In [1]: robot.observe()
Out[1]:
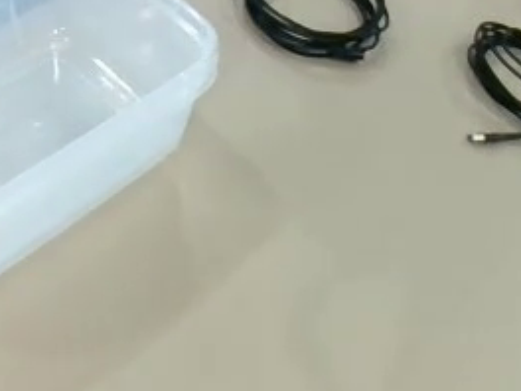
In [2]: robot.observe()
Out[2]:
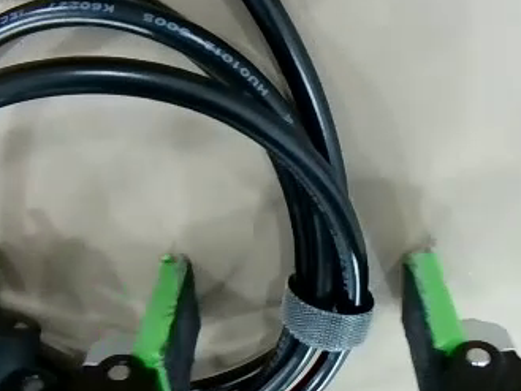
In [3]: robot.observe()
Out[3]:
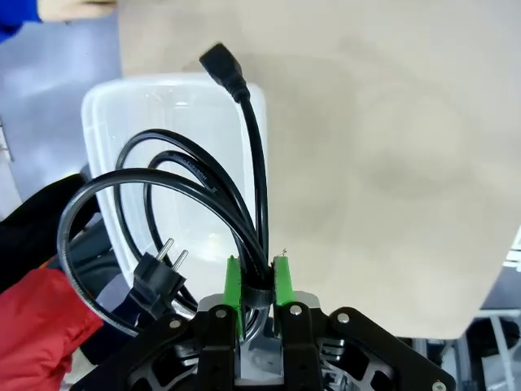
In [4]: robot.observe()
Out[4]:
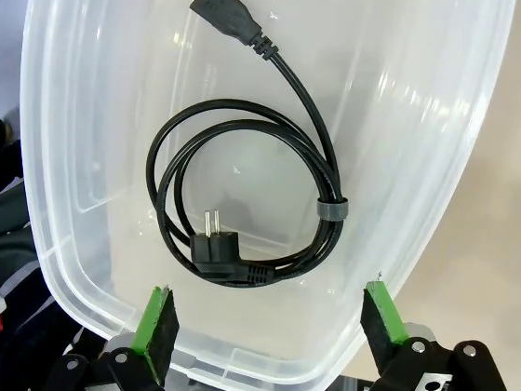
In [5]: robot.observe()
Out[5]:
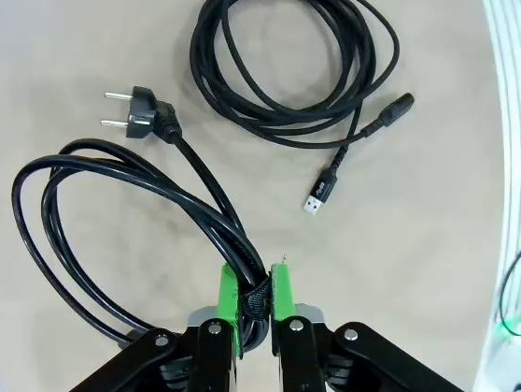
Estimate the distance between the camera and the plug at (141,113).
19.4 cm
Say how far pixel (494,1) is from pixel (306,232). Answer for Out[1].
42.4 cm
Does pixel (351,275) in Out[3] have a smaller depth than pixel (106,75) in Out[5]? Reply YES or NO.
NO
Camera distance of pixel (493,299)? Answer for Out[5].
30.4 cm
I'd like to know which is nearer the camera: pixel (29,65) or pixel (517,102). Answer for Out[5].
Pixel (29,65)
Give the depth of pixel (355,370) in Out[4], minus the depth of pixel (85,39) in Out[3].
-100.2 cm
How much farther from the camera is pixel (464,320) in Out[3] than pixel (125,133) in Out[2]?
27.2 cm
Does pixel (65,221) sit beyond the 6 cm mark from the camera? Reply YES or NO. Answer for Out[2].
YES
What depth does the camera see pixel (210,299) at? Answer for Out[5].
26.7 cm
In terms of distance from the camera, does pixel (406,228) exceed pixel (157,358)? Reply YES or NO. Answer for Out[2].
YES
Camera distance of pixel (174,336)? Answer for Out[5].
10.0 cm
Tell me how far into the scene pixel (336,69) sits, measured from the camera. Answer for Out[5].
24.1 cm
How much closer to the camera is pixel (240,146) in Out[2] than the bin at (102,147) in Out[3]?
18.9 cm
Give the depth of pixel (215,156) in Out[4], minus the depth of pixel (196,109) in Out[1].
-36.1 cm
